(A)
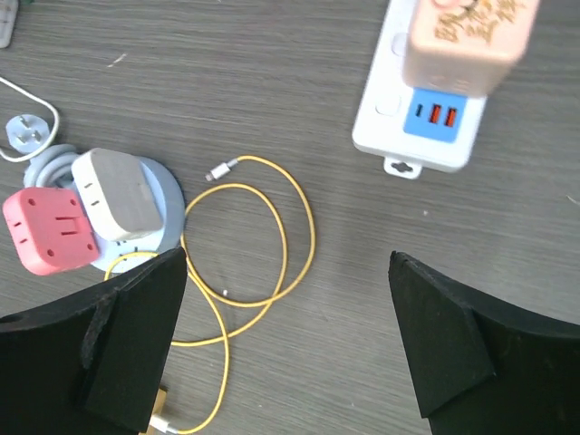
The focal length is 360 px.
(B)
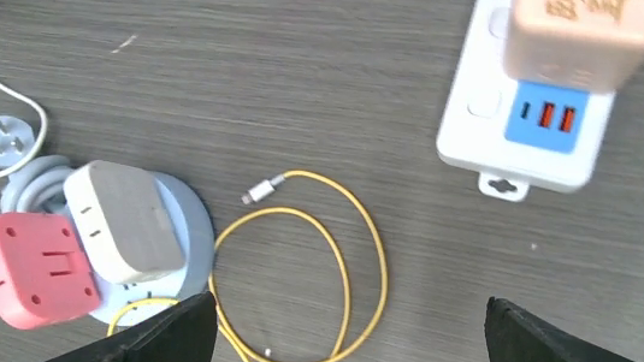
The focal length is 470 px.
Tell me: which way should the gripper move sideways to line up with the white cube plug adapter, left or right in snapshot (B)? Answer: left
